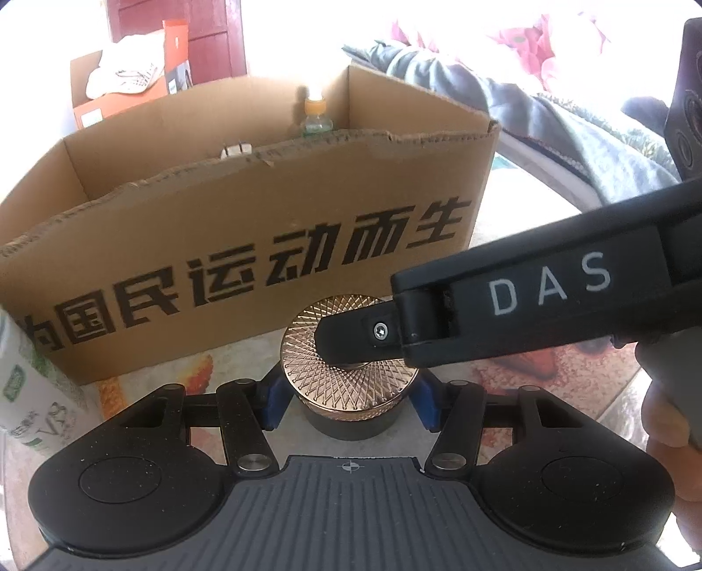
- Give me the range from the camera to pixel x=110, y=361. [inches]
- Around 5.8 inches.
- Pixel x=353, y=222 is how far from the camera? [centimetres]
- That's 15.0 centimetres.
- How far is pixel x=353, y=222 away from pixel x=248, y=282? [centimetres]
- I'd say 5.7 centimetres.
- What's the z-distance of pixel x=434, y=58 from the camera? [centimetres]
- Roughly 61.3 centimetres.
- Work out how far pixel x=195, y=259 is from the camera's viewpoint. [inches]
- 5.1 inches or so.
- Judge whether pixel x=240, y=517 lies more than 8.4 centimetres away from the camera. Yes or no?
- No
